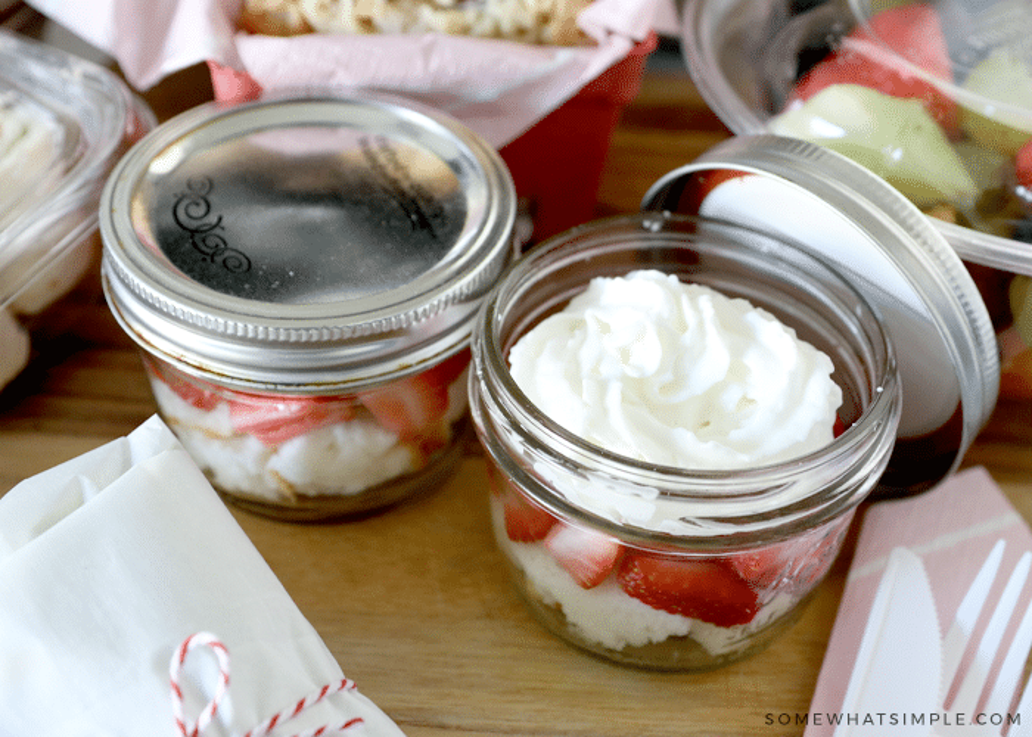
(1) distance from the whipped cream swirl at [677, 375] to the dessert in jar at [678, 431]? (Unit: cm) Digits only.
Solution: 1.7
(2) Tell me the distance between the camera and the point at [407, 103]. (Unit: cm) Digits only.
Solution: 35.7
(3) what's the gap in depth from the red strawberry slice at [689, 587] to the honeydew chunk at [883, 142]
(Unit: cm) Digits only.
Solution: 4.3
